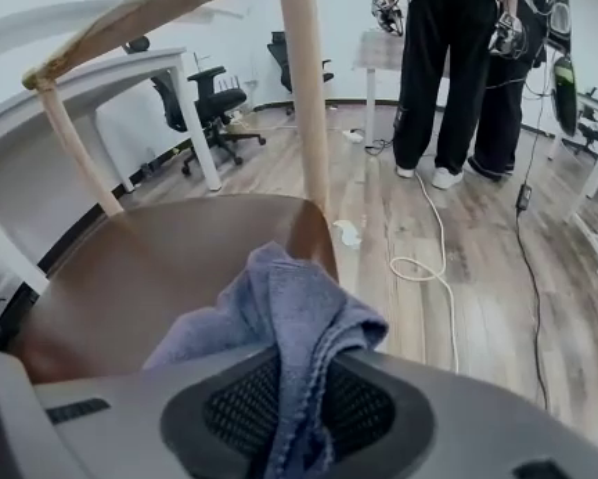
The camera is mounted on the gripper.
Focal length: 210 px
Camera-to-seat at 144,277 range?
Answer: Close to 166 millimetres.
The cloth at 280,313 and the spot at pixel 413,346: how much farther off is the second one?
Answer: Around 365 millimetres deeper.
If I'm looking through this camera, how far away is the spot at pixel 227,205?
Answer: I'd estimate 236 millimetres.
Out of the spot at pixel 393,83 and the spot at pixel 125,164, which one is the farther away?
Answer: The spot at pixel 393,83 is farther.
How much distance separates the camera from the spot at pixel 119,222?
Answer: Somewhere near 254 millimetres.
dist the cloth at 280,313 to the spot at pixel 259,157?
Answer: Roughly 1521 millimetres in a straight line.
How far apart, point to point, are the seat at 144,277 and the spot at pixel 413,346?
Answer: Straight line: 571 millimetres.
